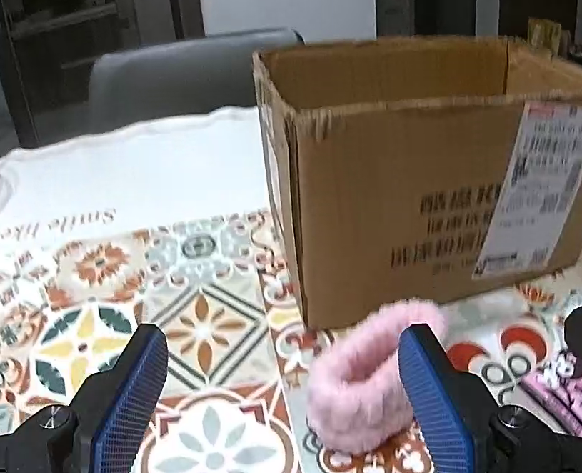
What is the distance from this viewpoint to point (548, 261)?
11.37 inches

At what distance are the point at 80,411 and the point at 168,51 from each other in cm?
66.2

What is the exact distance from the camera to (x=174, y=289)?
1.070 ft

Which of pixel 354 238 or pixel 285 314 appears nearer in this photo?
pixel 354 238

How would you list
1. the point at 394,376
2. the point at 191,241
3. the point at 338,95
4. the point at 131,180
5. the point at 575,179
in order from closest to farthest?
the point at 394,376
the point at 575,179
the point at 338,95
the point at 191,241
the point at 131,180

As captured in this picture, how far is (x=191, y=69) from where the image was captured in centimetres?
64.0

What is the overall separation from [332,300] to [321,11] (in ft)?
4.269

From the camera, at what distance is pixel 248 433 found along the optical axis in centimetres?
22.4

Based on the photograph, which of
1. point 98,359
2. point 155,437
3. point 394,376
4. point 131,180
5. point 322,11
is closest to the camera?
point 394,376

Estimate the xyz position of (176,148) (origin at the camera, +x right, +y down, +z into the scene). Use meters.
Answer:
(-0.145, -0.111, 0.538)

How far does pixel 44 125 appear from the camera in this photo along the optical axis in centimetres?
278.3

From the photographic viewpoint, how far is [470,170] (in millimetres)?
223

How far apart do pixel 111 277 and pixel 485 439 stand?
1.070ft

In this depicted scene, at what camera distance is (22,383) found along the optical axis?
25.1 centimetres

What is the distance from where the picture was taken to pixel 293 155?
0.205 meters

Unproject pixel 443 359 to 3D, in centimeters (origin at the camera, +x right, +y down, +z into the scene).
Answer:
(3.7, 3.0, 9.9)

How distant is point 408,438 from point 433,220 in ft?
0.398

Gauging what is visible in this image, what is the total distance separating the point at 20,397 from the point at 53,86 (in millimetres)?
3396

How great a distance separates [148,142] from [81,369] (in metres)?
0.376

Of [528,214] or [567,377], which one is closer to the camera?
[567,377]

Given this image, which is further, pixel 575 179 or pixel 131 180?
pixel 131 180

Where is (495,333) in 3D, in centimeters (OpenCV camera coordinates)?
(13.5, 6.5, 26.4)

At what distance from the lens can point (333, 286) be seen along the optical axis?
0.255 meters
